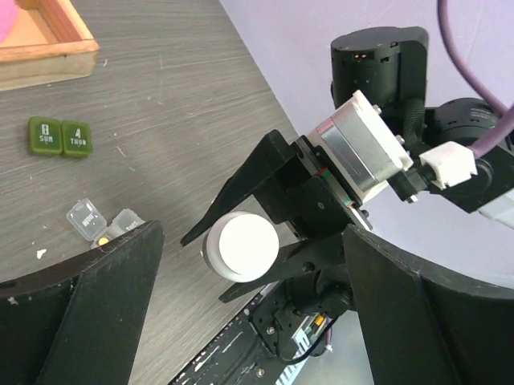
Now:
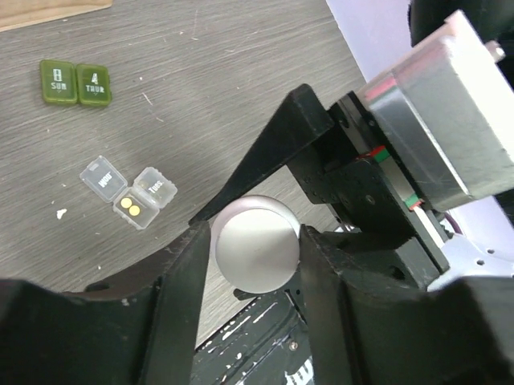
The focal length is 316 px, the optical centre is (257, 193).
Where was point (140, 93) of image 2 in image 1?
[114, 146]
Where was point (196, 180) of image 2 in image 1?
[165, 222]
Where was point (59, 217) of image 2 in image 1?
[38, 257]
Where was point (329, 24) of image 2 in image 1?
[268, 95]
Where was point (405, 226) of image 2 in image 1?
[345, 219]
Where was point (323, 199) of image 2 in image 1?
[284, 217]
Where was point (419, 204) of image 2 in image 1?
[352, 205]
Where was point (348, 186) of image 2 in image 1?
[305, 200]
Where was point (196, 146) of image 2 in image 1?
[164, 192]
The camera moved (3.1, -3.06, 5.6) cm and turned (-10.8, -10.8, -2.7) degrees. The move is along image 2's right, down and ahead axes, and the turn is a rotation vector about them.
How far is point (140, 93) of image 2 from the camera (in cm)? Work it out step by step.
Same point in image 1: (114, 146)
Lens distortion: small
Corrected for the turn = (114, 146) rotated by (10.8, 10.8, 2.7) degrees = (180, 82)
Parallax in x = 180 - 140 = 40 px
Pixels from centre = 180 - 257 = -77 px
Depth = (focal length * move right - pixels from centre * move ahead) / parallax = (316 * 3.1 - (-77) * 5.6) / 40 = (979.6 - (-431.2)) / 40 = 1410.8 / 40 = 35.3 cm
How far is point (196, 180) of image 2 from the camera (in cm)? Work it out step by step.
Same point in image 1: (165, 222)
Lens distortion: small
Corrected for the turn = (165, 222) rotated by (10.8, 10.8, 2.7) degrees = (227, 159)
Parallax in x = 227 - 196 = 31 px
Pixels from centre = 227 - 257 = -30 px
Depth = (focal length * move right - pixels from centre * move ahead) / parallax = (316 * 3.1 - (-30) * 5.6) / 31 = (979.6 - (-168)) / 31 = 1147.6 / 31 = 37.0 cm
